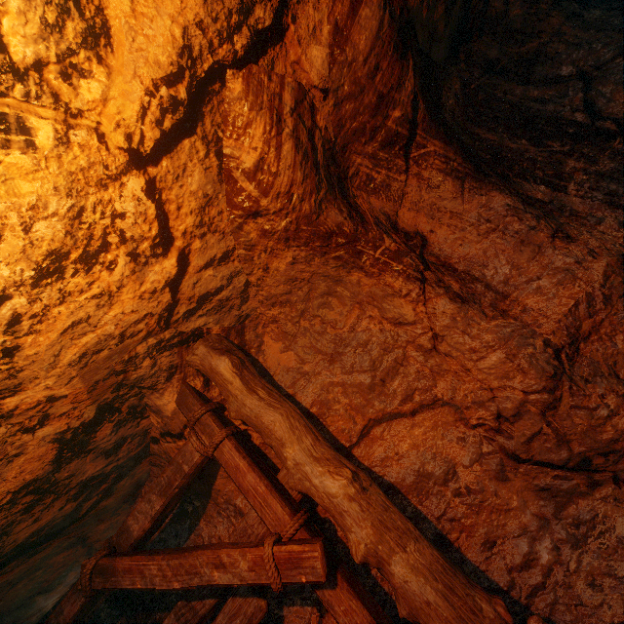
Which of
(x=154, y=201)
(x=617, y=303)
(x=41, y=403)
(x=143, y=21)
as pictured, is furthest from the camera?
(x=617, y=303)

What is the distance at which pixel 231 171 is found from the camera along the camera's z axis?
2082 mm

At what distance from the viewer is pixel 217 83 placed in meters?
1.77

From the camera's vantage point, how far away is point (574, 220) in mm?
2652

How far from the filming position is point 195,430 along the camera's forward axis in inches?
99.7

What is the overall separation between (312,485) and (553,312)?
2.19 m

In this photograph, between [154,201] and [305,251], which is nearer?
[154,201]

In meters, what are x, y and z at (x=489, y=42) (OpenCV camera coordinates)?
(1.83, -2.77, 3.20)

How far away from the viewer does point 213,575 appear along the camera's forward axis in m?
1.97

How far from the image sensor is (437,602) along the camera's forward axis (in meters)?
1.59

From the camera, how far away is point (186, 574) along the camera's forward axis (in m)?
2.03

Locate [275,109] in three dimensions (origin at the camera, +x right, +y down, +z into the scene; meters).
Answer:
(-0.23, -1.30, 2.00)

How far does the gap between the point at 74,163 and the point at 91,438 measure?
6.80 feet

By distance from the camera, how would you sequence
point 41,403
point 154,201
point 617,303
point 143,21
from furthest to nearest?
point 617,303, point 41,403, point 154,201, point 143,21

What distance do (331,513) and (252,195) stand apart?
2166mm

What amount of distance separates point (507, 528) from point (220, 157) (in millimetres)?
3283

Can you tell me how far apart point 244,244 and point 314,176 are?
0.75 meters

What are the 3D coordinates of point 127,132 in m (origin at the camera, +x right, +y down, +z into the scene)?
(-0.96, -0.93, 1.62)

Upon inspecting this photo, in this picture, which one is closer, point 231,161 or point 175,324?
point 231,161

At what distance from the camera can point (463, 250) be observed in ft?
9.06

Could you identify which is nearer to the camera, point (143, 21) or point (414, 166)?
point (143, 21)

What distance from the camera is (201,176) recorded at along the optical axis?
2004 mm

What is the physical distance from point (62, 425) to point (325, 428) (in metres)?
1.96
